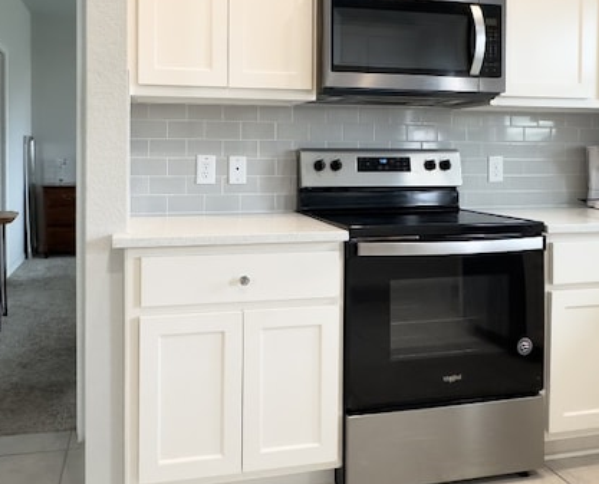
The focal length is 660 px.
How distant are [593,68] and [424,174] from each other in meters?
0.79

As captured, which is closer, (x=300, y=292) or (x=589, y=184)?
(x=300, y=292)

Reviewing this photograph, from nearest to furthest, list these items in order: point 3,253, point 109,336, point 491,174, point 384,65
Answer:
point 109,336
point 384,65
point 491,174
point 3,253

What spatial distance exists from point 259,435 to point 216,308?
43 centimetres

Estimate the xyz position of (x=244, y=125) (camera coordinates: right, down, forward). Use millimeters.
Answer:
(-216, -455, 2579)

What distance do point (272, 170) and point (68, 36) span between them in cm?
649

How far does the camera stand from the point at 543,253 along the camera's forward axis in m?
2.28

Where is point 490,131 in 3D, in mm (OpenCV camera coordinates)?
(824, -477, 2904)

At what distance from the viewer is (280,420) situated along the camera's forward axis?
2.05 metres

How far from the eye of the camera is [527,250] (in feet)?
7.37

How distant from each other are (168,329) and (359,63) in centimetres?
114

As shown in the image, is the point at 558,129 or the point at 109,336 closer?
the point at 109,336

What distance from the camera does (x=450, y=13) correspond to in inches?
94.8

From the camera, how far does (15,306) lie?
16.1 feet

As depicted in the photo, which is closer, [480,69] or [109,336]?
[109,336]

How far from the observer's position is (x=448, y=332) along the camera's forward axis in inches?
87.2

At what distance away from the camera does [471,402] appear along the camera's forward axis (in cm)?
223

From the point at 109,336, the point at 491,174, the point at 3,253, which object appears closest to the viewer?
the point at 109,336

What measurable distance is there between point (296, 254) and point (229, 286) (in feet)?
0.76

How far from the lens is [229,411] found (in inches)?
78.6

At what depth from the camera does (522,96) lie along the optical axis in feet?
8.59

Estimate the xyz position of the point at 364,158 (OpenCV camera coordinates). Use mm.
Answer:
(254, -329, 2628)

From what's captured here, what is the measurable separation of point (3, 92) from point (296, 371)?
18.0ft
